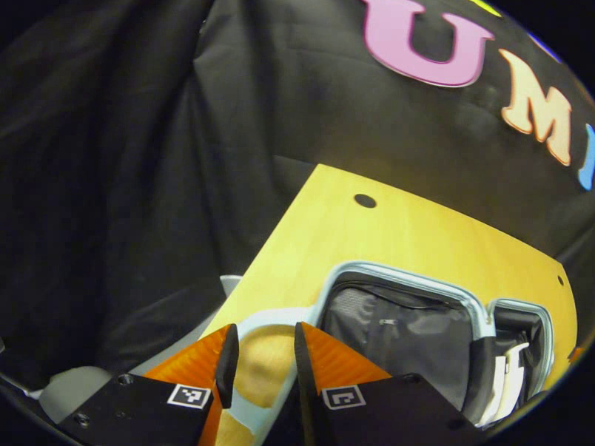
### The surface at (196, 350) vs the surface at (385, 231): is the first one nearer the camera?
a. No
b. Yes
b.

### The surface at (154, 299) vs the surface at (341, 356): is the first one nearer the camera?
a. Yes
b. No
b.

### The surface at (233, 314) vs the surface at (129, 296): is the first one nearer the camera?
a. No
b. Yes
b.

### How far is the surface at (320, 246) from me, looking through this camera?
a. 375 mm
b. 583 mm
a.

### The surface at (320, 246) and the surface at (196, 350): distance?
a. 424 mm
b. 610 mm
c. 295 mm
c.

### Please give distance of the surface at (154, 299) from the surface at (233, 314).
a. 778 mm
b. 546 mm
b.

